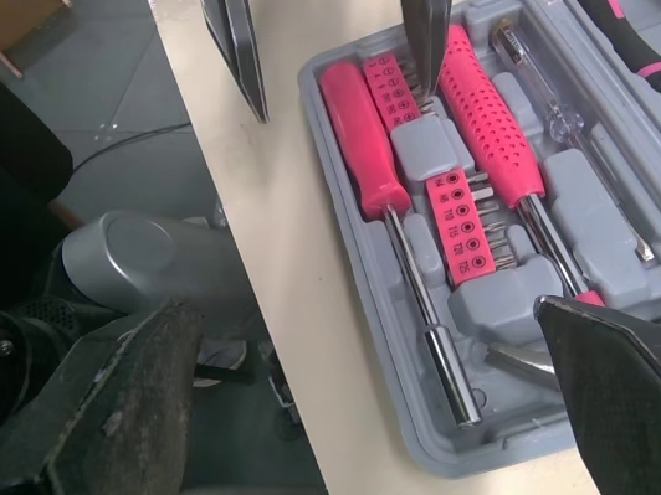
How much distance separates the camera from pixel (415, 447)?
1) 5 centimeters
2) 16 centimeters
3) 27 centimeters
4) 9 centimeters
2)
Say which is nearer to the lens: pixel (200, 125) or pixel (634, 452).
1) pixel (634, 452)
2) pixel (200, 125)
1)
Pixel (529, 44) is how far from the camera?
1) 7 centimeters
2) 4 centimeters
3) 23 centimeters
4) 12 centimeters
3)
How far from the camera would you say pixel (286, 309) is?
1) 31 centimeters
2) 14 centimeters
3) 21 centimeters
4) 9 centimeters
3)
